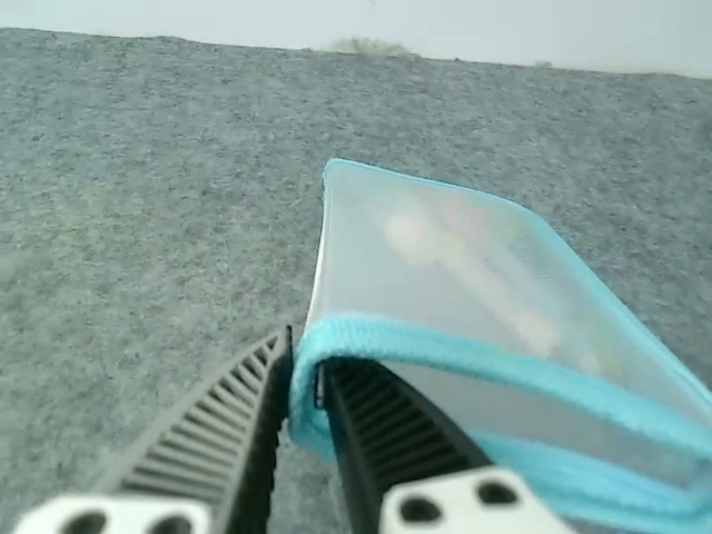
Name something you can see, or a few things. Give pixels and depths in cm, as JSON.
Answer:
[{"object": "pouch", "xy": [467, 279], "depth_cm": 21.4}]

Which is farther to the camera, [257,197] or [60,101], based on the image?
[60,101]

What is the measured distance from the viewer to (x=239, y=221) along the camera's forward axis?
10.70 inches

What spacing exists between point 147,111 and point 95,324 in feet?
0.531

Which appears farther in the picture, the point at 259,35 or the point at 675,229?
the point at 259,35

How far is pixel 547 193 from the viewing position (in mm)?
311

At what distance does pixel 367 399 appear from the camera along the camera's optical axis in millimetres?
103

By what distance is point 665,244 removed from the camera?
292mm

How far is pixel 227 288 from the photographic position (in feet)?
0.798

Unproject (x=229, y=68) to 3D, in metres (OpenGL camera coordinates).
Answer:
(-0.090, 0.145, -0.366)

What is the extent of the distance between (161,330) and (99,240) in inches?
2.61

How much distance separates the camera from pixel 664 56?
402mm

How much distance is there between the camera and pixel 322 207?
285mm

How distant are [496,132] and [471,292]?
177 millimetres

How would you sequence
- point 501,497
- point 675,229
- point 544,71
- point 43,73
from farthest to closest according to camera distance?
1. point 544,71
2. point 43,73
3. point 675,229
4. point 501,497

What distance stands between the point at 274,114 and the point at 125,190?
0.364ft

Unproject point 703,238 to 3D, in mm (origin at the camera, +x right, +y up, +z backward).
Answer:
(207, 18, -298)

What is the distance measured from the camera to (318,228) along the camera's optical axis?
274 mm
